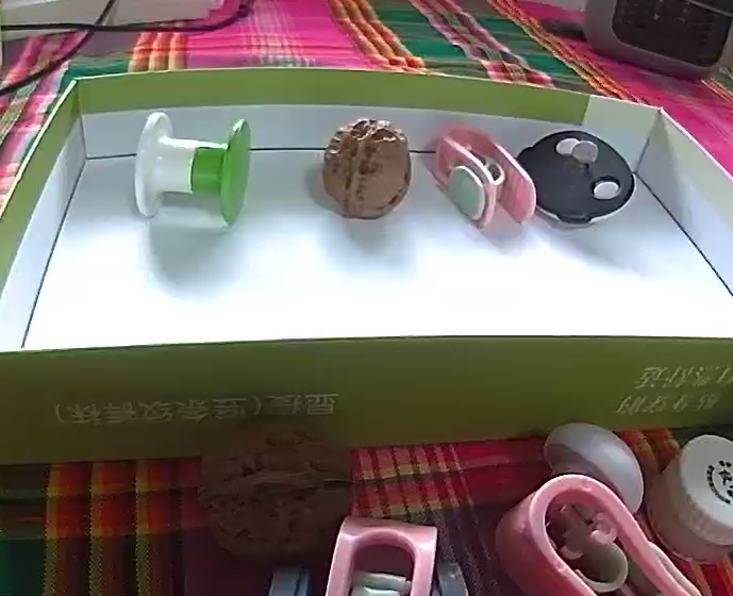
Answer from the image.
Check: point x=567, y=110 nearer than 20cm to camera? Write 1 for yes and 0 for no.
0

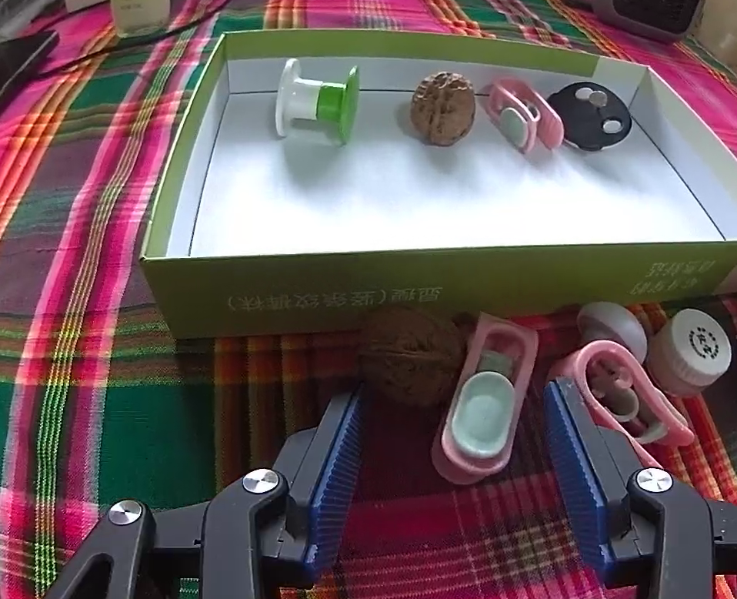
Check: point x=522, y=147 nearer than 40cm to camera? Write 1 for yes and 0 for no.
1

